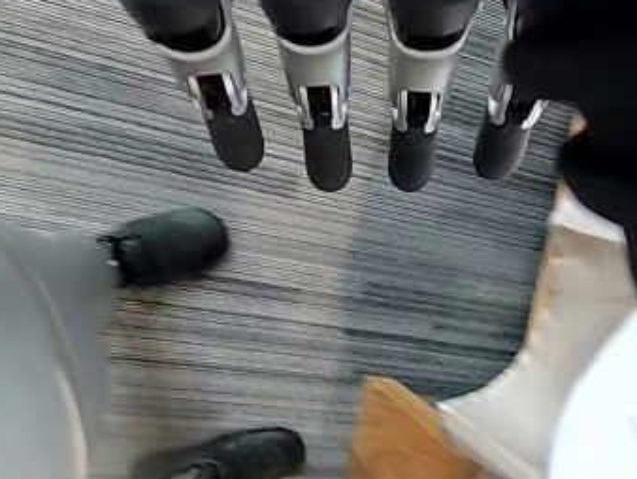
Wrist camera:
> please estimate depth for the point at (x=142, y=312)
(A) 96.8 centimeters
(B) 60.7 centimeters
B
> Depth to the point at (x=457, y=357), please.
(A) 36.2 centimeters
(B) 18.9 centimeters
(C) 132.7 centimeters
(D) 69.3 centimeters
D
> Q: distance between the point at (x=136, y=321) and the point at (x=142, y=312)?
1.1 centimeters.
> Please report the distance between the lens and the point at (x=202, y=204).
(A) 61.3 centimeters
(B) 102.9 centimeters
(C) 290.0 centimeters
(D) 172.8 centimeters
A
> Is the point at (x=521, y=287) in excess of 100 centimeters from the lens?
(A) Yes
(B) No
B
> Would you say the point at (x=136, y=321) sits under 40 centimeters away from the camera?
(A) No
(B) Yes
A
